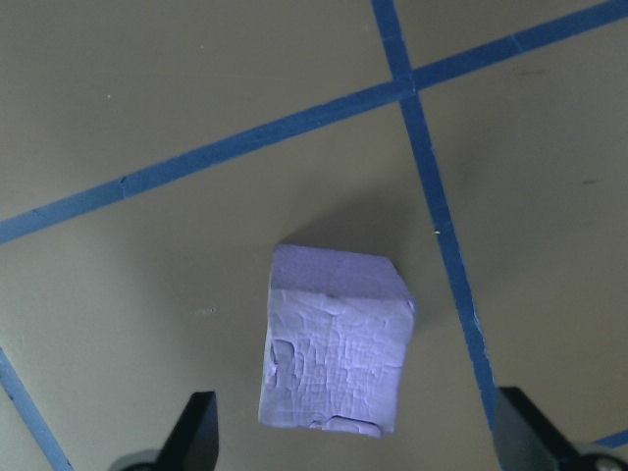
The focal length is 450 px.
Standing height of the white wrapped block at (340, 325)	6.4cm
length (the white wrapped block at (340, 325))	8.3cm
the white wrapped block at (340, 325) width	5.5cm
